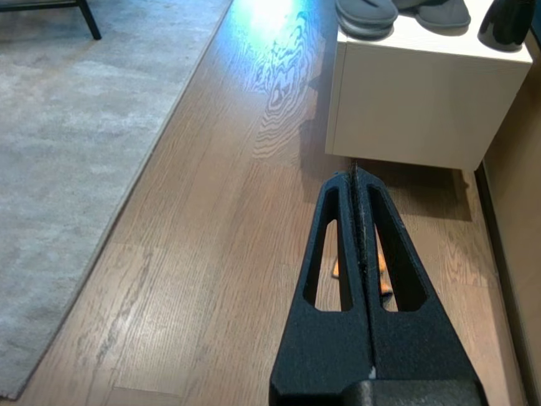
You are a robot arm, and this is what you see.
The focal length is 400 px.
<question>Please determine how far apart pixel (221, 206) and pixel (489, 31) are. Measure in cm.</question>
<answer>71.0 cm.</answer>
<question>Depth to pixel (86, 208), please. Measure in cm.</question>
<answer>101.2 cm.</answer>
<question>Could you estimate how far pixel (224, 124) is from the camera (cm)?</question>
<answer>121.0 cm.</answer>
